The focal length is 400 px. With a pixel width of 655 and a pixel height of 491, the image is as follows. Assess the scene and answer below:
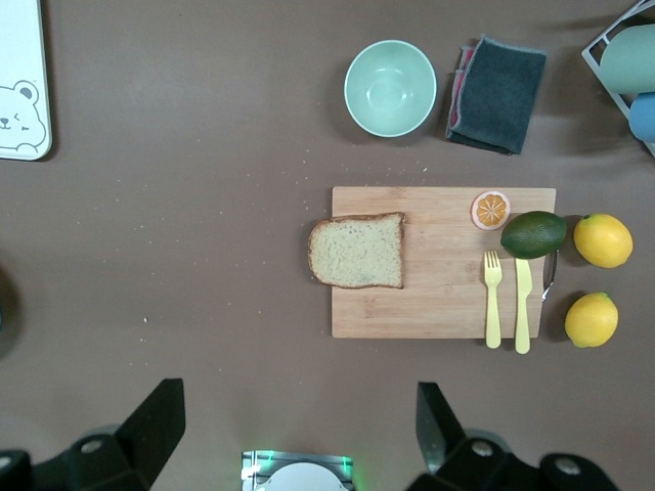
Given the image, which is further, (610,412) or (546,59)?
(610,412)

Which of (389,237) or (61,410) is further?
(61,410)

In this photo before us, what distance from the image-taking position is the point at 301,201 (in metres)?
0.60

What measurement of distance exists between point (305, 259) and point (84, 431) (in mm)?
503

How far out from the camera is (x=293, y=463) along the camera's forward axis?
69.0 cm

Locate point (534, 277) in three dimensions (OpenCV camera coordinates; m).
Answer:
(0.313, 0.047, 0.604)

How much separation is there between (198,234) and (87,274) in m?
0.20

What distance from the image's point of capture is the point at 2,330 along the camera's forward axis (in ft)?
2.14

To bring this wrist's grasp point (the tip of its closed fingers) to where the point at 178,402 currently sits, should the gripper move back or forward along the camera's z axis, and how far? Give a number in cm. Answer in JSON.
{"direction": "back", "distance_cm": 1.9}

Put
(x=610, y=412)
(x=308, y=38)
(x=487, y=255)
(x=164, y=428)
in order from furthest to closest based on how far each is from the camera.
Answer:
(x=610, y=412) → (x=487, y=255) → (x=308, y=38) → (x=164, y=428)

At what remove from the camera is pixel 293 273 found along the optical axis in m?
0.63

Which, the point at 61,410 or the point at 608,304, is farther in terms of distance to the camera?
the point at 61,410

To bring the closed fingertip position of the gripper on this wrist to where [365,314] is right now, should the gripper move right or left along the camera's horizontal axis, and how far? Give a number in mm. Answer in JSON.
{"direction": "right", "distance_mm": 67}

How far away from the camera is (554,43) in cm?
54.8

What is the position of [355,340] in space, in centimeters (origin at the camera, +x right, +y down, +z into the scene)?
(4.2, 15.2, 64.8)

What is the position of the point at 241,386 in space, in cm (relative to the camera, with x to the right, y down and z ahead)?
(-15.1, 23.5, 66.8)

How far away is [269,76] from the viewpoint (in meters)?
0.56

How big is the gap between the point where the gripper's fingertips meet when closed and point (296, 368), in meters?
0.52

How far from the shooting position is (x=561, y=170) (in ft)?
1.92

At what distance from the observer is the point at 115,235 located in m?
0.62

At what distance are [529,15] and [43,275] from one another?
828 millimetres

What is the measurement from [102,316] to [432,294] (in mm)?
534

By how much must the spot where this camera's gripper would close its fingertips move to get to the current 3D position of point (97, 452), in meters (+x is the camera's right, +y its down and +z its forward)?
(-0.050, -0.006, -0.061)

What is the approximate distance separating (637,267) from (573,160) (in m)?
0.20

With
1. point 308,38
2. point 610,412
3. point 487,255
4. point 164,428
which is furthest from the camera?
point 610,412

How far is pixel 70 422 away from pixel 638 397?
97.7 centimetres

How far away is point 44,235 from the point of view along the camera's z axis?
2.025 feet
